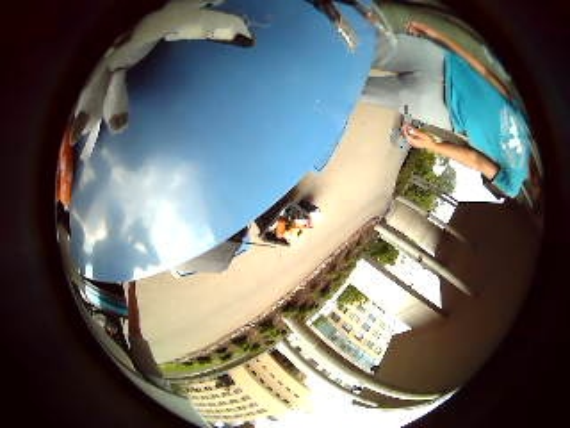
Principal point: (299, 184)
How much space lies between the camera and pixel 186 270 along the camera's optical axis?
0.460 m

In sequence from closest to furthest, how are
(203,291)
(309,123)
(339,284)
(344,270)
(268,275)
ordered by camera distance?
(309,123) < (203,291) < (268,275) < (339,284) < (344,270)

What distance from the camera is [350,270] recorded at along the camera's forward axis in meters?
4.838

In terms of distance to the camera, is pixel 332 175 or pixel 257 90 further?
pixel 332 175

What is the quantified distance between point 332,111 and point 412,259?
8.023 m

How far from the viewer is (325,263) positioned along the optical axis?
160.81 inches

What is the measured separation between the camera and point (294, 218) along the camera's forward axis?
1.206 metres

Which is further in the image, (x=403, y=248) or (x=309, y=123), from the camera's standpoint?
(x=403, y=248)

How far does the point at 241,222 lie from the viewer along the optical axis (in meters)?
0.235

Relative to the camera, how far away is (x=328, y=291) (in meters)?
4.409

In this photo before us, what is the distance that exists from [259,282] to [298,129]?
2.424 meters

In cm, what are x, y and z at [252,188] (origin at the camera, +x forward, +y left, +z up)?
(21.6, 7.6, 1.3)

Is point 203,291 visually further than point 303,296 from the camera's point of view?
No

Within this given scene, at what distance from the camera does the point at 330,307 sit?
4700 mm

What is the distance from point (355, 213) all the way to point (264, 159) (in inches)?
144.47

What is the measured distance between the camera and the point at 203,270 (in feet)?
1.744

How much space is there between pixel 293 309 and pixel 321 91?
5231mm

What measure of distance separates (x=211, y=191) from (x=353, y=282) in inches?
268.21

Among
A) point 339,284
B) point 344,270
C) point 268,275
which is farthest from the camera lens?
point 344,270

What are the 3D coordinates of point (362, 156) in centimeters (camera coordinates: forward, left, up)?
(212.3, -112.3, 69.0)

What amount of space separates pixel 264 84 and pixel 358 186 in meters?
2.860

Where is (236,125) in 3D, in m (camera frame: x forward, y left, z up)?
(0.149, 0.079, 0.089)

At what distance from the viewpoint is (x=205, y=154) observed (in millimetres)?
141
